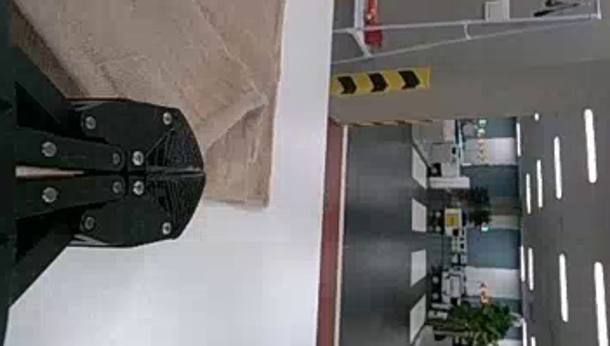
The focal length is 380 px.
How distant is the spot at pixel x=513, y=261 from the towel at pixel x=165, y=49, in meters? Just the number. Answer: 15.69
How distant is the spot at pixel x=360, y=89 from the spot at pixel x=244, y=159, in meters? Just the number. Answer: 1.99
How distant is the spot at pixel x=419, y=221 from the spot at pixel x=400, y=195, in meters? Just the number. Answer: 1.88
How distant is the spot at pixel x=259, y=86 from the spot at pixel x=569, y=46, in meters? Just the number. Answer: 2.00
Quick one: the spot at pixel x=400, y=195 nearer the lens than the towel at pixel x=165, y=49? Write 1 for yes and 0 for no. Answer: 0
